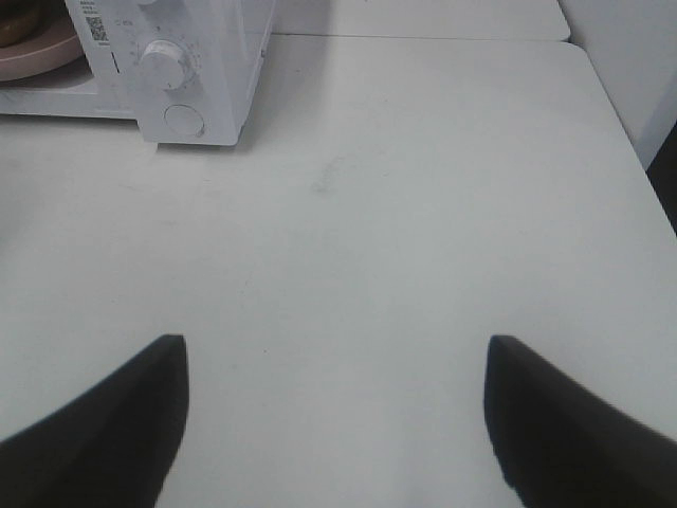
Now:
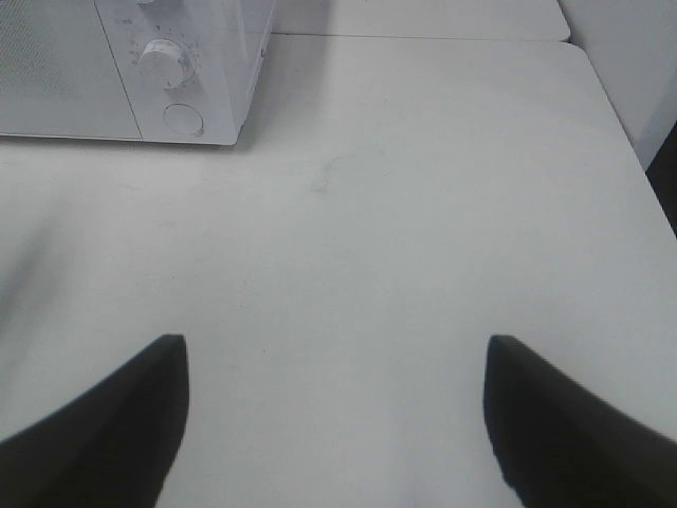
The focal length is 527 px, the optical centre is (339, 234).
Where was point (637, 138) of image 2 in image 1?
[637, 138]
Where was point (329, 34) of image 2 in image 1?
[329, 34]
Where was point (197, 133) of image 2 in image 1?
[197, 134]
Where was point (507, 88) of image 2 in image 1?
[507, 88]
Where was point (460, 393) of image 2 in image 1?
[460, 393]
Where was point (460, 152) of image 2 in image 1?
[461, 153]
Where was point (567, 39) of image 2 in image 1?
[567, 39]
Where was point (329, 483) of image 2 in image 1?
[329, 483]
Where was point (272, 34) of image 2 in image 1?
[272, 34]
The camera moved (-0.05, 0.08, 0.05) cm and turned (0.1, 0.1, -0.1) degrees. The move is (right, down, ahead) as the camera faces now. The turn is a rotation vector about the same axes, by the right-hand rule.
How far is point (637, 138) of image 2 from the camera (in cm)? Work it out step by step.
In image 1: (637, 138)
Lens distortion: small
Without the rotation = (637, 138) rotated by (-0.1, -0.1, 0.1) degrees = (636, 140)
Shift in y = 140 - 138 = 2 px, too small to triangulate
Depth: about 54.4 cm
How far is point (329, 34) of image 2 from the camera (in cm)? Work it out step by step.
In image 1: (329, 34)
Lens distortion: small
Without the rotation = (329, 34) rotated by (-0.1, -0.1, 0.1) degrees = (328, 35)
Shift in x = 328 - 329 = -1 px, too small to triangulate
Depth: about 69.8 cm
